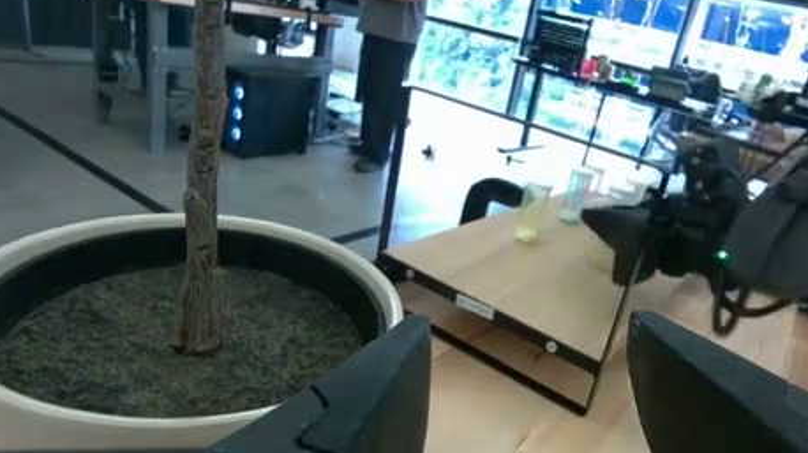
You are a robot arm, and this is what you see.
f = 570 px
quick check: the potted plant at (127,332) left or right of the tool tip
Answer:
With the gripper as reference, the potted plant at (127,332) sits to the left.
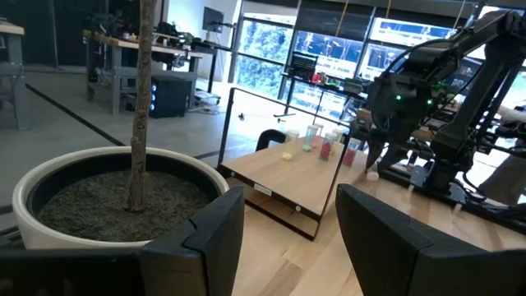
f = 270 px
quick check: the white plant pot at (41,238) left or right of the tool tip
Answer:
With the gripper as reference, the white plant pot at (41,238) sits to the left.
